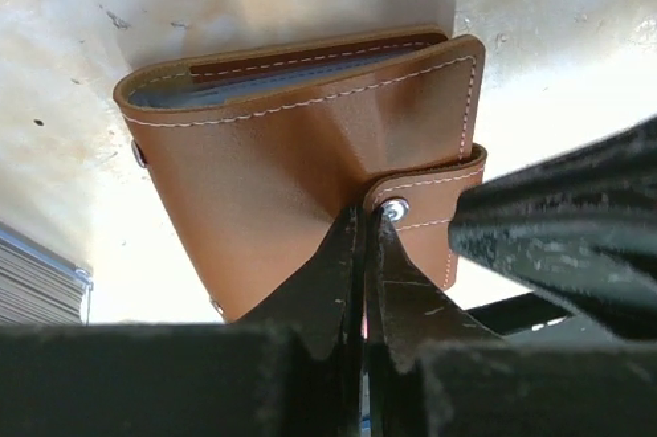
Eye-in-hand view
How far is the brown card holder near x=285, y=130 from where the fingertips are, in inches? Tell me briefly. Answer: 1.5 inches.
